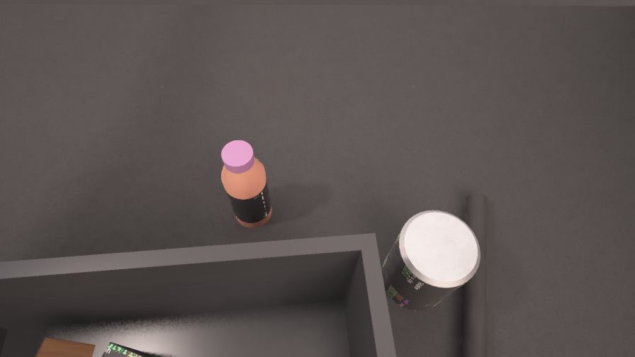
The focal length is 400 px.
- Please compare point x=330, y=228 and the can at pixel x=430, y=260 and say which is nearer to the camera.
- The can at pixel x=430, y=260
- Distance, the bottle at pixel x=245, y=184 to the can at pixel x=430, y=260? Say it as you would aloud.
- Nineteen centimetres
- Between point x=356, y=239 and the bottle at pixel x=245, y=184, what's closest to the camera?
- Point x=356, y=239
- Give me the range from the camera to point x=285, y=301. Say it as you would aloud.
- Forty-two centimetres
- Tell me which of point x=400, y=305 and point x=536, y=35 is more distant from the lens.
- Point x=536, y=35
